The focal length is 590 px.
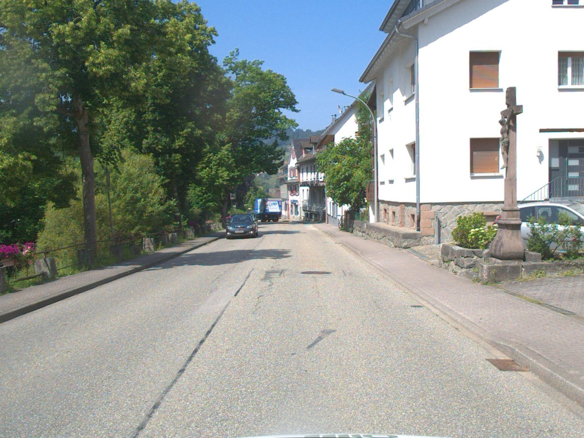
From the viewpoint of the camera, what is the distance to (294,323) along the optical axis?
27.6 ft

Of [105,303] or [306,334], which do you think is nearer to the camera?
[306,334]

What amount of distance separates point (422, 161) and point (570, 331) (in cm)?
1426

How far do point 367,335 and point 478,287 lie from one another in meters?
4.86

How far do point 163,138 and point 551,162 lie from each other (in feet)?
69.9

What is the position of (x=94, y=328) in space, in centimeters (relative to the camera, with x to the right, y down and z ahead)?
(-281, 149, 856)

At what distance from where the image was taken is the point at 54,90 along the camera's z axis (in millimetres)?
15025

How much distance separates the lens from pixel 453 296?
34.6ft

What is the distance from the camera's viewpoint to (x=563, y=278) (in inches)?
445

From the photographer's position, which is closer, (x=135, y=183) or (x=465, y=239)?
(x=465, y=239)

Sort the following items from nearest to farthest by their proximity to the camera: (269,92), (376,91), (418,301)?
(418,301) < (376,91) < (269,92)

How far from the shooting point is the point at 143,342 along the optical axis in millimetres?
7402

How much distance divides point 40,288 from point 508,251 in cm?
992

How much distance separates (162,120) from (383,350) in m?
29.6

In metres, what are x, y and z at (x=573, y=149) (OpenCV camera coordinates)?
(10.41, -2.47, 21.31)

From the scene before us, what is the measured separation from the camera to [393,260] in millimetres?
18446

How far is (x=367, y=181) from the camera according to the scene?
35.6 meters

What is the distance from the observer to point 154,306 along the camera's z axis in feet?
34.1

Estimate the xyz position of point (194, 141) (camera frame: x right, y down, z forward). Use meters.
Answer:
(-5.85, -4.44, 35.83)

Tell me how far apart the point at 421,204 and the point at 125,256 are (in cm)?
1071

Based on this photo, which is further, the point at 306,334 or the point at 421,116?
the point at 421,116

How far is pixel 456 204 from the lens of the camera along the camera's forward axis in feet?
69.1

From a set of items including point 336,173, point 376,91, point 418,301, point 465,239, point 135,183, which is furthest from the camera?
point 336,173
